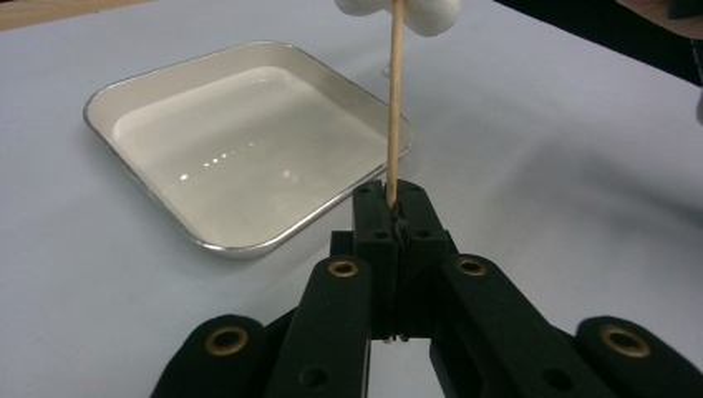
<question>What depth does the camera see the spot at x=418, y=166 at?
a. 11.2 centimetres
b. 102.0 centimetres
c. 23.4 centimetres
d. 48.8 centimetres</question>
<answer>c</answer>
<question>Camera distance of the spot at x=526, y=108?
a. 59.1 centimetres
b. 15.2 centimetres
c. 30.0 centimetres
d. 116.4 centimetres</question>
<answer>c</answer>
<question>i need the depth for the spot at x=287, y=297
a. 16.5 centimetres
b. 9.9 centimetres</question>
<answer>a</answer>
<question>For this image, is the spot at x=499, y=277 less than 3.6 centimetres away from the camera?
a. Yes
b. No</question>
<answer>b</answer>
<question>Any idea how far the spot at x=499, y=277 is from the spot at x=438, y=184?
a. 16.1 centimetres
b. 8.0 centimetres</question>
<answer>a</answer>
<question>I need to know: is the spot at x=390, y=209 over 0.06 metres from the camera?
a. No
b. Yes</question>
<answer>b</answer>
